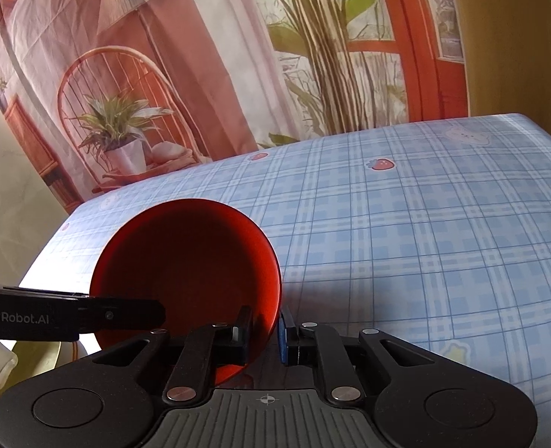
**Is the spot at <222, 313> or is the spot at <288, 303> the farther one from the camera? Reply in plain English.**
The spot at <288, 303> sits farther back.

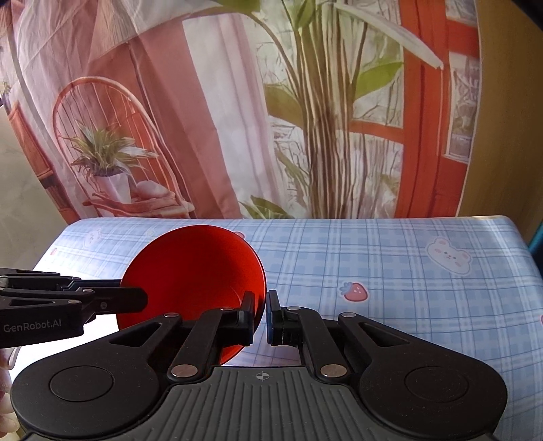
**Is the spot at <71, 240> or is the spot at <193, 104> the farther one from the camera? Reply in plain English.**
The spot at <71, 240> sits farther back.

